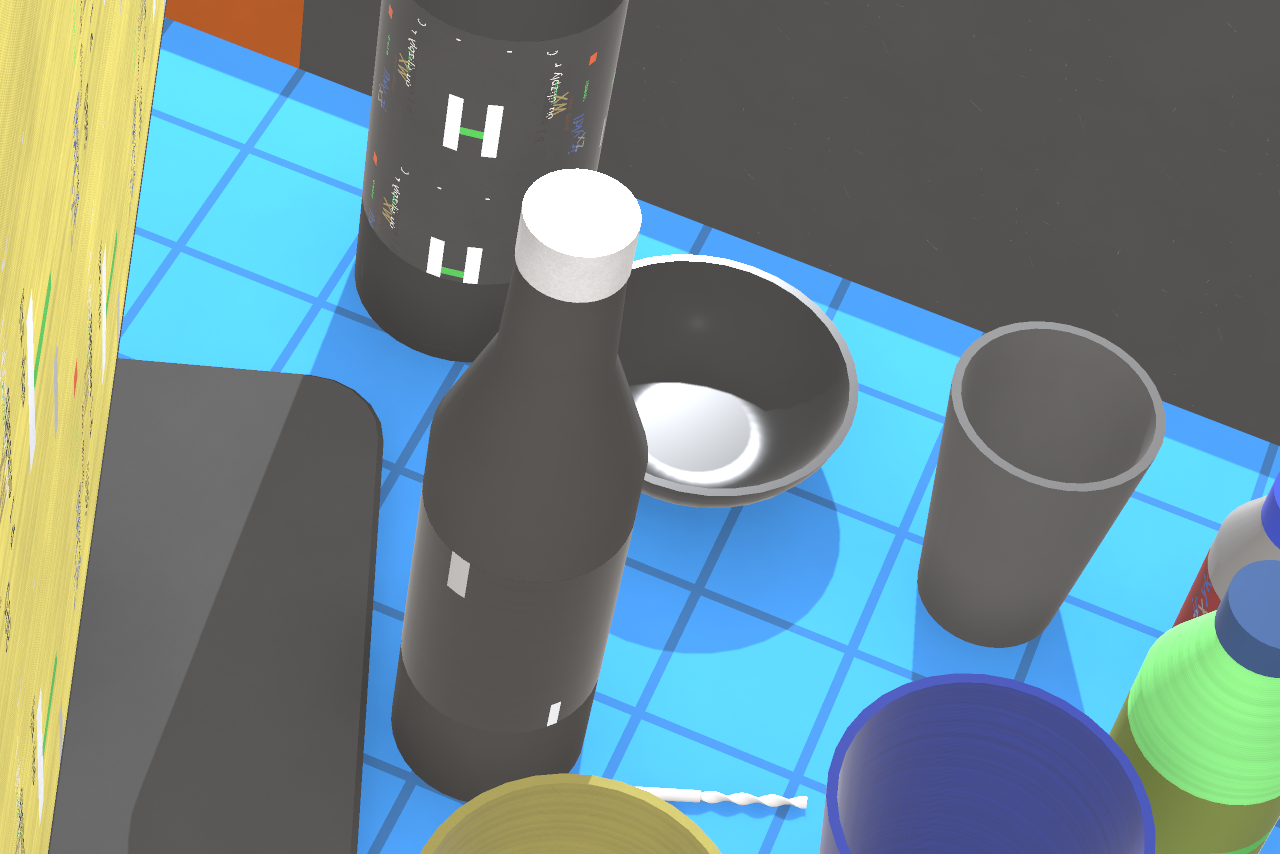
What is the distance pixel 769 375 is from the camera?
102.6 centimetres

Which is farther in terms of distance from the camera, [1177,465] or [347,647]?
[1177,465]

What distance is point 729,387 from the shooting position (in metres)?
1.026

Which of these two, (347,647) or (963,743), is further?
(347,647)

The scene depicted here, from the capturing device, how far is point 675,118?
4.931 feet

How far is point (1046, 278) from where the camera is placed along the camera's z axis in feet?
4.878

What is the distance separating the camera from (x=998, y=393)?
953 millimetres

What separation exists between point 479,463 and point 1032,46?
2.134 ft

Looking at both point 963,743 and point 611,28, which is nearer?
point 963,743

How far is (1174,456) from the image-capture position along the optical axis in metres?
1.040

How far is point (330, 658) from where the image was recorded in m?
0.927

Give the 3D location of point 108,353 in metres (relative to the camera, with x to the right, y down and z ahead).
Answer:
(-0.145, -0.020, 0.826)

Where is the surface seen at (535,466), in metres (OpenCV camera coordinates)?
(-0.027, 0.010, 0.797)

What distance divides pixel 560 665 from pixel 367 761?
0.088m

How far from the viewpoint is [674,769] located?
36.67 inches

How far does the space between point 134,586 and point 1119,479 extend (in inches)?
11.89

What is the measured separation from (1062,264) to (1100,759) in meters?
0.669
